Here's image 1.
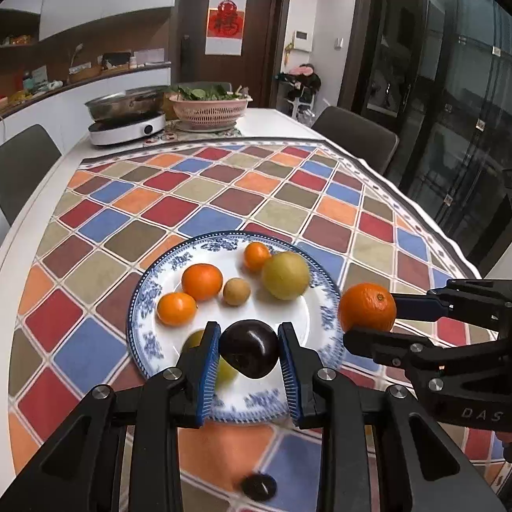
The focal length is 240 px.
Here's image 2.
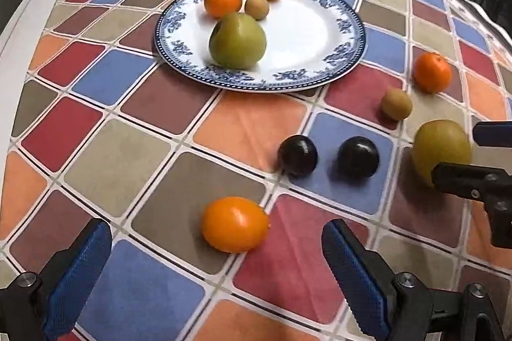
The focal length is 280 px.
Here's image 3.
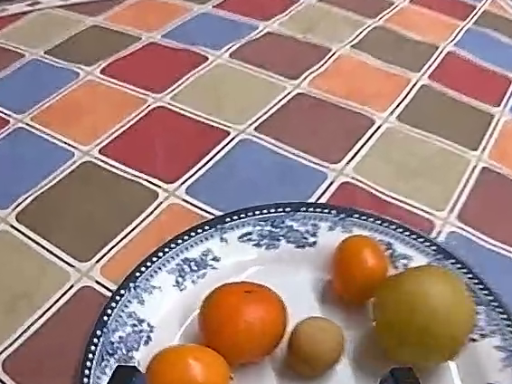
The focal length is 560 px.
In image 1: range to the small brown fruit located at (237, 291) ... 9.1 inches
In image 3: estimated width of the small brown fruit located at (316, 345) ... 1.0 inches
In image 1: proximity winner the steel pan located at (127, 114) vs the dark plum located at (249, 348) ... the dark plum
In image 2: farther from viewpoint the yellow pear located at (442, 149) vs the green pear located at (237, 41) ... the green pear
